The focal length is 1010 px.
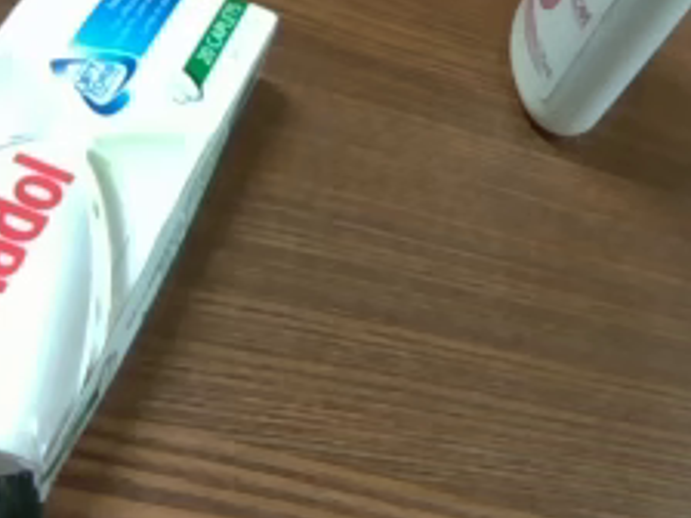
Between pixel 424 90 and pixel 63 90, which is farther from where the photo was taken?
pixel 424 90

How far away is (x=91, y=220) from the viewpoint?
21.0cm

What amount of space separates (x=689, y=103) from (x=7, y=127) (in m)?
0.209

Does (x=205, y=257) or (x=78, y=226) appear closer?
(x=78, y=226)

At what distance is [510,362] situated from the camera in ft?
0.821

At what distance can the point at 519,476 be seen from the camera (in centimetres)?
23.6

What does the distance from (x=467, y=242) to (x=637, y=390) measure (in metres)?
0.059

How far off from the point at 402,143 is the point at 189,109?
6.8cm

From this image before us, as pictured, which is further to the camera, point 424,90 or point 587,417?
point 424,90

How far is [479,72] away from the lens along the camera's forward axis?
29.6cm

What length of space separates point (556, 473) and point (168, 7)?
143 millimetres

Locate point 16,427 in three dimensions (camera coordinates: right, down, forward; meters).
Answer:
(-0.056, 0.029, 0.190)

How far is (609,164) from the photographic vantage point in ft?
0.959

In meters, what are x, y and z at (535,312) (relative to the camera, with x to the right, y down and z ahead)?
(0.050, 0.014, 0.260)

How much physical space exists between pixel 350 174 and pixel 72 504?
4.05 inches

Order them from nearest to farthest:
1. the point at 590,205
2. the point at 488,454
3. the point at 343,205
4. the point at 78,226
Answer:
the point at 78,226
the point at 488,454
the point at 343,205
the point at 590,205

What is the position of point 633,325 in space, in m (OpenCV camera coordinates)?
(0.078, 0.018, 0.267)

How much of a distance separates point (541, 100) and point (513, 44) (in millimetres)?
22

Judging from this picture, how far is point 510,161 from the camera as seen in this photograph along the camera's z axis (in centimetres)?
28.2

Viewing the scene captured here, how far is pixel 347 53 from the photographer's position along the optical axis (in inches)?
11.19

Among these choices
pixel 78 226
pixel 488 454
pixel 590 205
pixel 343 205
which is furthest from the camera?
pixel 590 205

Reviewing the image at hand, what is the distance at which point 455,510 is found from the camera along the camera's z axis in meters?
0.228

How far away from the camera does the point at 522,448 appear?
24.0cm
